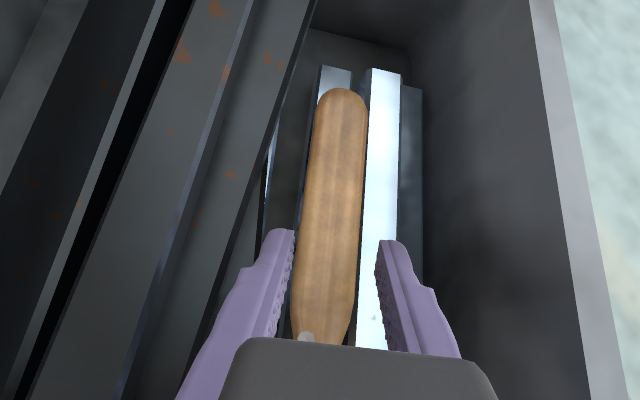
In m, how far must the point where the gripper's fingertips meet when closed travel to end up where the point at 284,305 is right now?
0.065

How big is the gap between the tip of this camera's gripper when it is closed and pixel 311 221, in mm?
26

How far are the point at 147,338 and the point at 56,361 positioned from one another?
2.6 cm

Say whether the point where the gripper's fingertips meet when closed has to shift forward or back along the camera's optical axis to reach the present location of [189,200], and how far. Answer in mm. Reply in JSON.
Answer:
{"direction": "back", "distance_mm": 23}

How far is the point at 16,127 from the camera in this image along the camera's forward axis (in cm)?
23.1

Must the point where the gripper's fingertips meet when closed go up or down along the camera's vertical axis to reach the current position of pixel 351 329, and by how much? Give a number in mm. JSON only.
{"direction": "down", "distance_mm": 40}

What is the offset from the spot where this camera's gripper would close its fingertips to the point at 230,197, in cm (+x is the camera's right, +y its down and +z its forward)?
(-4.6, -2.4, 0.0)

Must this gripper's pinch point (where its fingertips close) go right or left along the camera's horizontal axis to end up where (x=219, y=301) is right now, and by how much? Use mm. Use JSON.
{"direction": "left", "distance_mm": 53}

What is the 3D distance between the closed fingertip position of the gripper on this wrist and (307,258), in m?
0.018

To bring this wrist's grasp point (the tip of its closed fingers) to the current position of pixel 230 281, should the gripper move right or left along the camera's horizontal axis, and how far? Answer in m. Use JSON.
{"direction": "left", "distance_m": 0.048}

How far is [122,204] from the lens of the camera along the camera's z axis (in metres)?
0.132

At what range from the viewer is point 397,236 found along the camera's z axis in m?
0.207

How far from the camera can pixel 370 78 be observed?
24.1cm

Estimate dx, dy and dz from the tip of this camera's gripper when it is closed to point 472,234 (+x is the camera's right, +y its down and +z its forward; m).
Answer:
(0.071, -0.005, 0.026)

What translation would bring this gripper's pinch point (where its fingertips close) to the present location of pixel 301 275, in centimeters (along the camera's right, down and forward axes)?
(-1.5, 1.2, 1.0)

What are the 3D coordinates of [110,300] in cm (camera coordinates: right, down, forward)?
(-6.6, 3.2, 12.1)

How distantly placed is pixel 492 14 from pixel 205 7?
0.496 ft

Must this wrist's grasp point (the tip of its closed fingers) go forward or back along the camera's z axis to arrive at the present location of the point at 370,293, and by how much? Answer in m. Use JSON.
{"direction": "forward", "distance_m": 0.025}

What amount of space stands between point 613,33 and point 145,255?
6.054 feet

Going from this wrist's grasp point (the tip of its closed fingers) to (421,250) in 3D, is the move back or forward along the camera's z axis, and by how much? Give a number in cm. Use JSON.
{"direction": "forward", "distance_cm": 6.7}
